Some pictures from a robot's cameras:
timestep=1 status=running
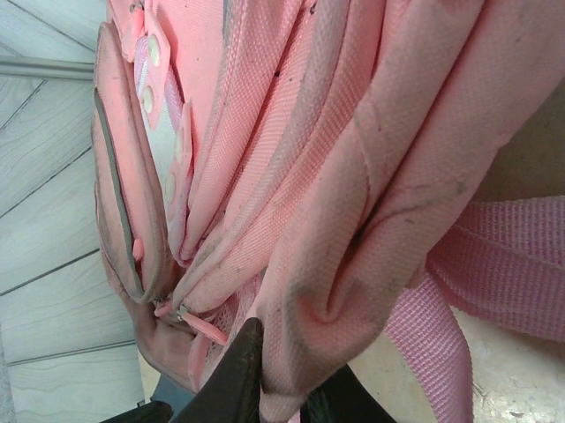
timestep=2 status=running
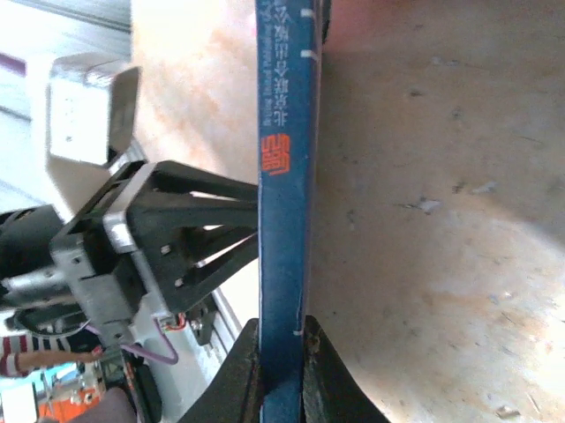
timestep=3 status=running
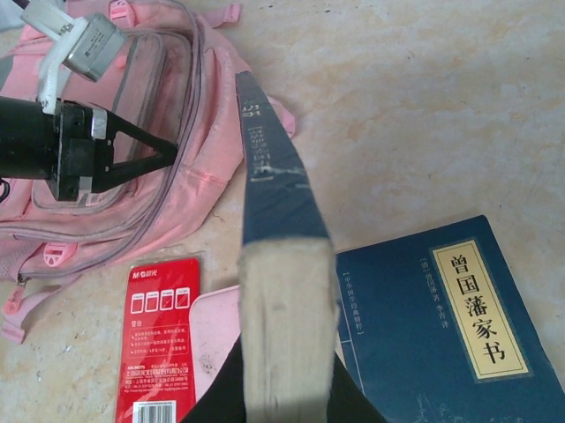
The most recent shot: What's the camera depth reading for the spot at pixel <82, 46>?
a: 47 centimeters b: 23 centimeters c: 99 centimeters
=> b
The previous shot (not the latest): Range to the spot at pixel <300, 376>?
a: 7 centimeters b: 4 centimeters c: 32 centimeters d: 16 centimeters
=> a
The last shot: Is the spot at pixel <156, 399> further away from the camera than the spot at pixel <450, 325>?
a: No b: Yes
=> b
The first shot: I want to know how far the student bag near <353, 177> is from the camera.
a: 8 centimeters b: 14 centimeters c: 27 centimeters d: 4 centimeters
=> a
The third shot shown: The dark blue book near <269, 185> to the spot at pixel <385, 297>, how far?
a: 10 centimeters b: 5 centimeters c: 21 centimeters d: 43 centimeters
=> c
